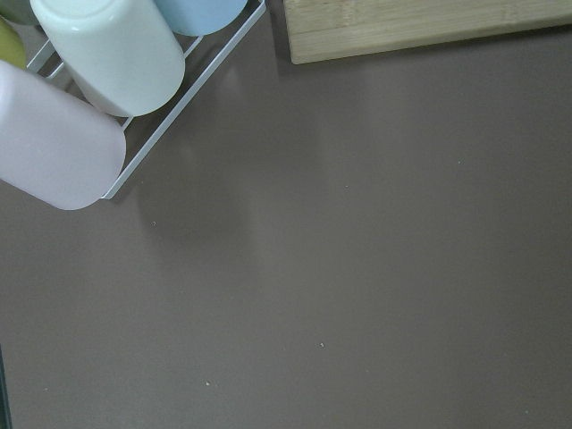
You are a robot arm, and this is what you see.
<question>Looking at this photo, what's the depth of the spot at pixel (423, 119)? Use millimeters.</question>
<answer>369</answer>
<question>please estimate depth for the spot at pixel (391, 109)
Use millimeters.</question>
<answer>371</answer>
<question>If you stretched a string from the spot at pixel (426, 194) straight to the spot at pixel (423, 119), how long would it be? Use millimeters.</question>
<answer>67</answer>
<question>I'd like the distance from the camera to the spot at pixel (64, 119). Use millimeters.</question>
<answer>249</answer>
<question>Could you estimate how far the spot at pixel (529, 258) is from the camera? Use millimeters.</question>
<answer>366</answer>
<question>At what distance from the camera does the spot at pixel (288, 235) appear? Use millimeters.</question>
<answer>377</answer>
<question>The spot at pixel (416, 343) is how far from the camera? Use millimeters.</question>
<answer>371</answer>
<question>For this image, is the spot at pixel (426, 194) less than 200 mm away from the camera?</question>
<answer>no</answer>
